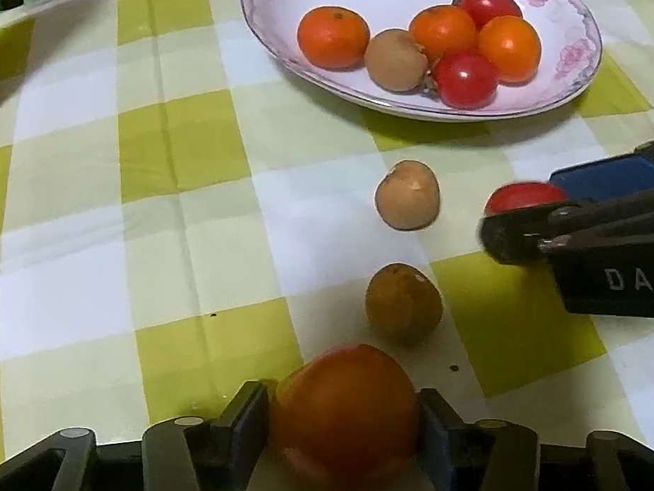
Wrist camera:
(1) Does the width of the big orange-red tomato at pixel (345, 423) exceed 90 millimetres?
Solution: No.
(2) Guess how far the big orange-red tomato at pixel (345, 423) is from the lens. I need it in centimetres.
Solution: 12.4 centimetres.
